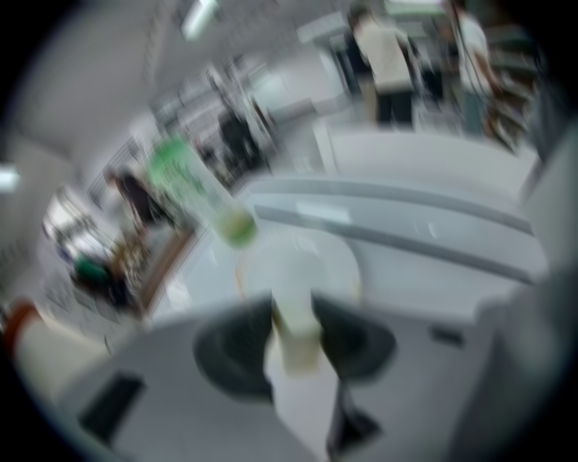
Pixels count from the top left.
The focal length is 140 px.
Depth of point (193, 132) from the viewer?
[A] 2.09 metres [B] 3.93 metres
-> A
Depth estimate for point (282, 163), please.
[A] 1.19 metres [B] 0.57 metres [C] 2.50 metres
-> C
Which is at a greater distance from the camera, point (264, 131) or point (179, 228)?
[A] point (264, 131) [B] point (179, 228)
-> A
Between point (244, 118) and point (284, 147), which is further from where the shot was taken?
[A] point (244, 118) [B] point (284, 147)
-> B
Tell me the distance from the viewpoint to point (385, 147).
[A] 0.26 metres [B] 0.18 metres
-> B
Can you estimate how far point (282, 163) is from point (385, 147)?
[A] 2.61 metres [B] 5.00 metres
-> A
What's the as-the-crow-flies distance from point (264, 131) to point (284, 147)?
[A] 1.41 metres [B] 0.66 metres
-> B
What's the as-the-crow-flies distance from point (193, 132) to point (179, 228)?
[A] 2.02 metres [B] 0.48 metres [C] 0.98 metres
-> A
